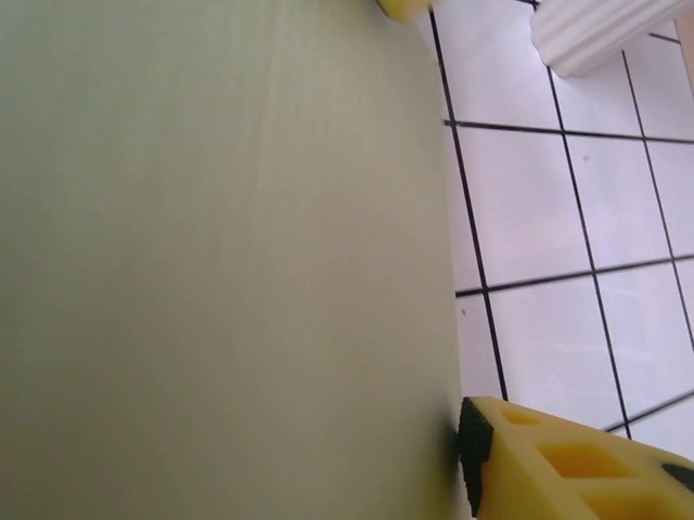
[request] Depth estimate for point (603, 412), please. Roughly is fine.
[reply] 27 cm
[request] Let me know how far beyond point (621, 330) point (678, 171) sits along the viewing direction. Roughly is fine.
[reply] 7 cm
[request] Given point (641, 101) and point (514, 453), return the one farther from the camera.
[reply] point (641, 101)
[request] how much farther is point (667, 252) compared to point (104, 82)
Roughly is fine.
[reply] 20 cm
[request] Please estimate how far point (678, 171) lies from point (514, 453). Roughly is fine.
[reply] 40 cm
[request] Straight-line distance, point (603, 412) to point (104, 82)? Roughly is fine.
[reply] 31 cm
